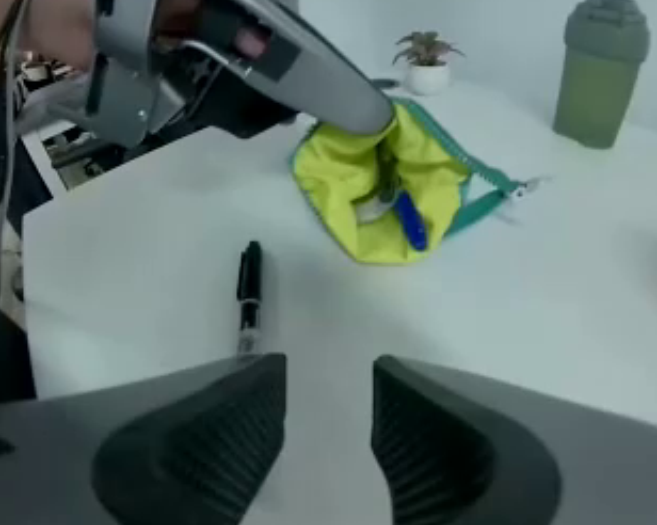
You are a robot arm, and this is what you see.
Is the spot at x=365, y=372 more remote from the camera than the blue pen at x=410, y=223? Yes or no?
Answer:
No.
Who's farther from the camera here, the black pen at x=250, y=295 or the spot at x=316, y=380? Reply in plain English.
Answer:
Looking at the black pen at x=250, y=295 and the spot at x=316, y=380, the one further back is the black pen at x=250, y=295.
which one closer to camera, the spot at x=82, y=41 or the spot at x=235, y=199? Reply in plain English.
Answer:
Weighing the spot at x=82, y=41 against the spot at x=235, y=199 for camera distance, the nearer is the spot at x=82, y=41.
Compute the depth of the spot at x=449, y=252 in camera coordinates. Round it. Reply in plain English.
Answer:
The depth of the spot at x=449, y=252 is 20 centimetres.
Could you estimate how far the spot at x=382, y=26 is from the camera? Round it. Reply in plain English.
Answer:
The distance from the camera to the spot at x=382, y=26 is 56 centimetres.
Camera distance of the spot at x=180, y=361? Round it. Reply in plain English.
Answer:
The depth of the spot at x=180, y=361 is 16 centimetres.
